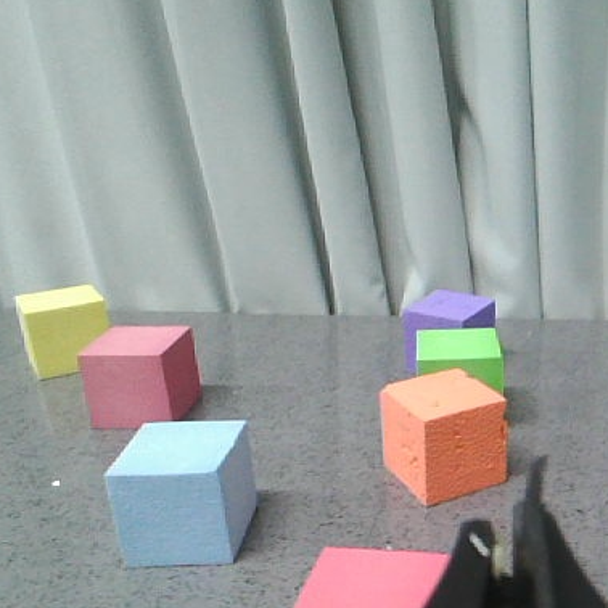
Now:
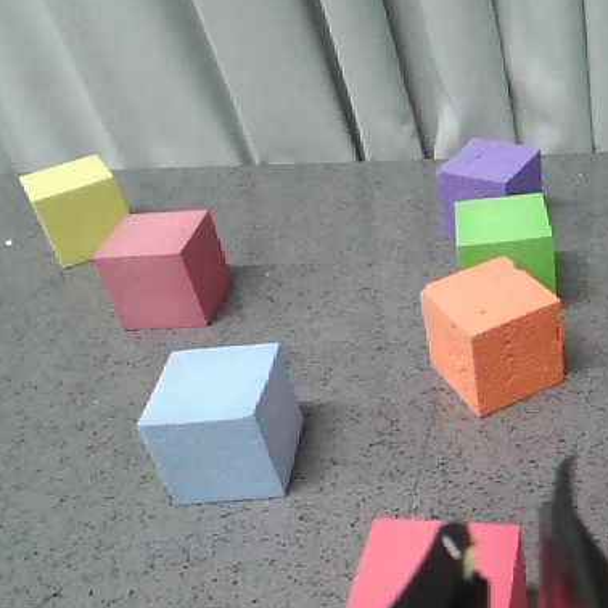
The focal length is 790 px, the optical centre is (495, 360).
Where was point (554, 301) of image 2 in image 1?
[501, 401]
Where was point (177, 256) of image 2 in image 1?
[157, 358]
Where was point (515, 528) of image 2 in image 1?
hidden
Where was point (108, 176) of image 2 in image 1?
[99, 299]
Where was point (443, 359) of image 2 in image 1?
[395, 453]
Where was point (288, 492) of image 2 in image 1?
[236, 560]
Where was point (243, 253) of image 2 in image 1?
[214, 375]
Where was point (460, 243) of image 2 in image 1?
[419, 358]
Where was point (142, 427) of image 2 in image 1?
[109, 478]
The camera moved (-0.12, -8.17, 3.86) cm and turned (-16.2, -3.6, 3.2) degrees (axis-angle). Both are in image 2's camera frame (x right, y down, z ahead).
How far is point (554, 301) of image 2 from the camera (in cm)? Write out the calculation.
Match in image 1: (501, 401)
Lens distortion: small
With the camera's turn undone = (501, 401) rotated by (16.2, 3.6, -3.2) degrees = (548, 172)
Parallax in y = 172 - 301 = -129 px
Pixels from centre = 172 - 360 = -188 px
Depth = (focal length * move down - pixels from centre * move ahead) / parallax = (790 * (-8.17) - (-188) * 3.86) / (-129) = (-6454.3 - (-725.68)) / (-129) = -5728.62 / (-129) = 44.4 cm
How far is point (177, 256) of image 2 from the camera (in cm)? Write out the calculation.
Match in image 1: (157, 358)
Lens distortion: small
With the camera's turn undone = (157, 358) rotated by (16.2, 3.6, -3.2) degrees = (197, 150)
Parallax in y = 150 - 256 = -106 px
Pixels from centre = 150 - 360 = -210 px
Depth = (focal length * move down - pixels from centre * move ahead) / parallax = (790 * (-8.17) - (-210) * 3.86) / (-106) = (-6454.3 - (-810.6)) / (-106) = -5643.7 / (-106) = 53.2 cm
